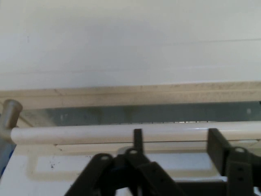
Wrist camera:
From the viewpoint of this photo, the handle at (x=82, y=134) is 274 mm away.
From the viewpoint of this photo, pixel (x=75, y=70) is 295 mm away.
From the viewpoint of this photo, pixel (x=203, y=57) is 283 mm away.
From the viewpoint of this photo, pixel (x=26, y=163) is 512 mm away.
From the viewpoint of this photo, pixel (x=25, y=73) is 300 mm away.
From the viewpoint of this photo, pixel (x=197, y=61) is 283 mm away.
